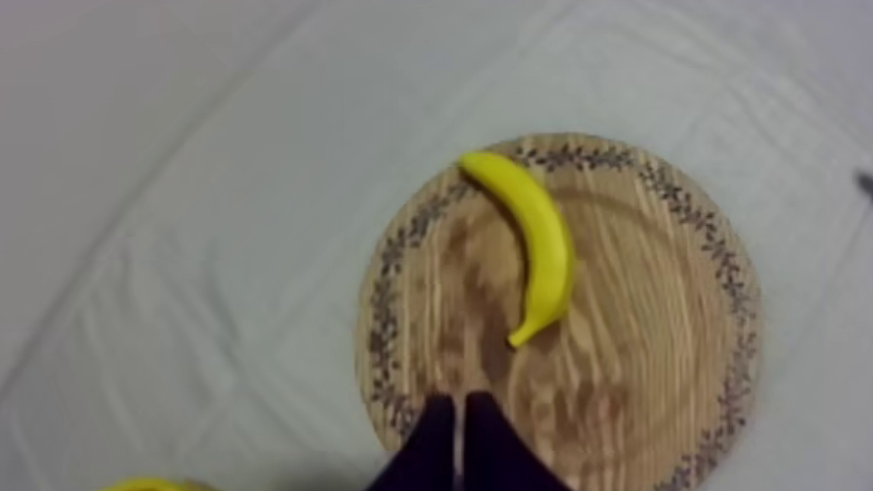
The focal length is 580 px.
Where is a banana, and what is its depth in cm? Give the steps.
Location: (493, 170)
Endpoints: (503, 156), (549, 323)
Apparent size = √((549 − 503)² + (323 − 156)²) = 173 px
Real size ≈ 14.3 cm
Distance = focal length × real size ÷ apparent size = 580 × 14.3 ÷ 173 = 47.9 cm
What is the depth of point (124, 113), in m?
0.561
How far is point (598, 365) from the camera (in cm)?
42.5
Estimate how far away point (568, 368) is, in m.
0.428
